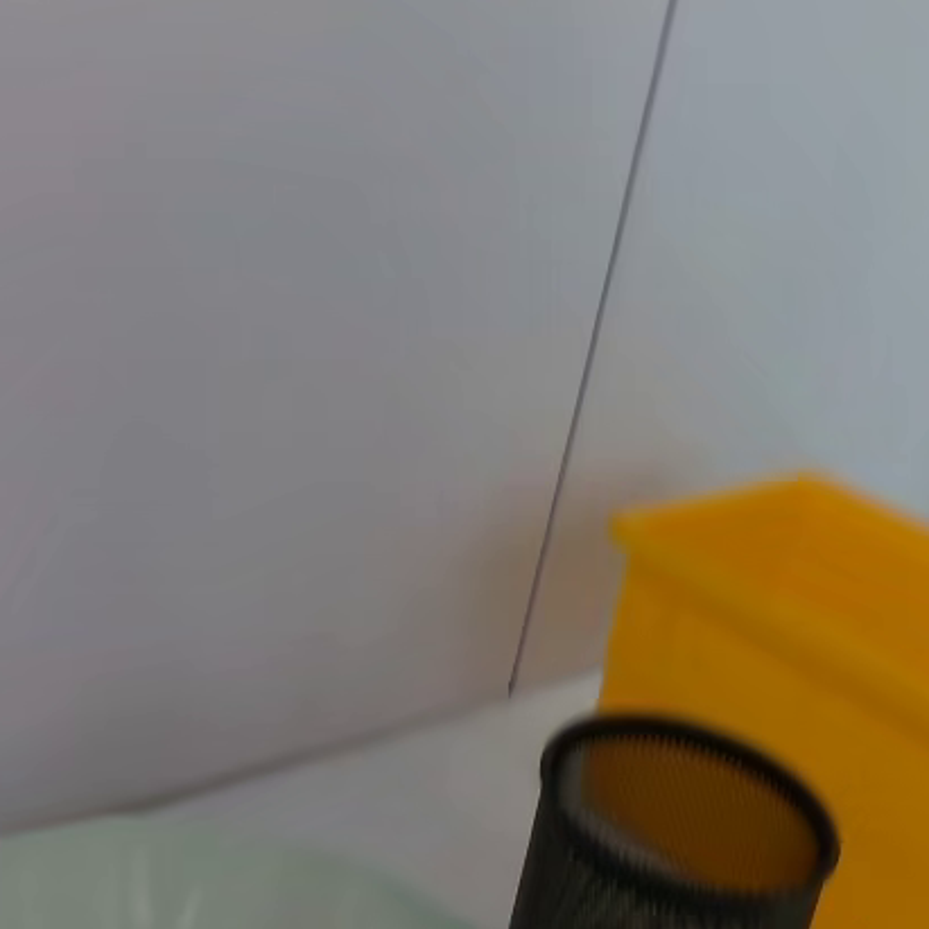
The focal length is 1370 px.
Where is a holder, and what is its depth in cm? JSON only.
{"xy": [679, 851], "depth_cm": 41.7}
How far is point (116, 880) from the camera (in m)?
0.381
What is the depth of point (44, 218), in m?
0.384
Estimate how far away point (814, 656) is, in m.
0.458
